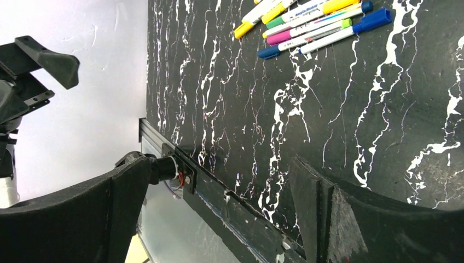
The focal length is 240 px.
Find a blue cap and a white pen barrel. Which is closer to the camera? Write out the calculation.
Blue cap: at (376, 19), depth ≈ 23.5 cm
White pen barrel: at (347, 32), depth ≈ 26.1 cm
Comparison: 23.5 < 26.1
Closer to the camera: blue cap
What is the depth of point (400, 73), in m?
0.23
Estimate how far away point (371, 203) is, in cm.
7.3
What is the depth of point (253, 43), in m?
0.39
